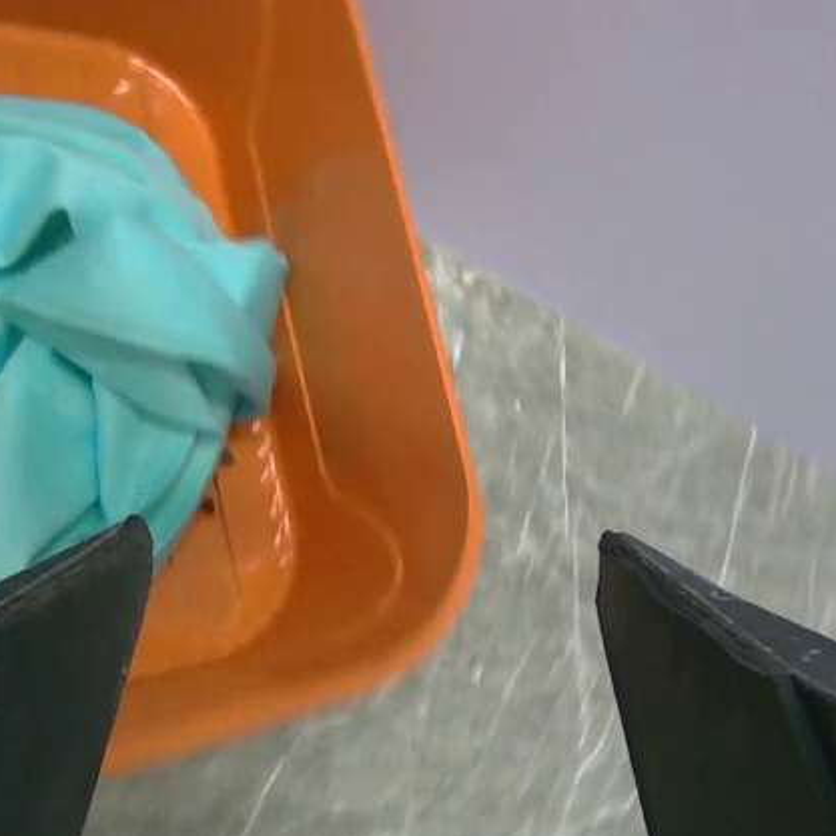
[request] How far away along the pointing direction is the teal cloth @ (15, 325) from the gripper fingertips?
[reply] 180 mm
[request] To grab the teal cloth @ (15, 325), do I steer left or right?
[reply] left
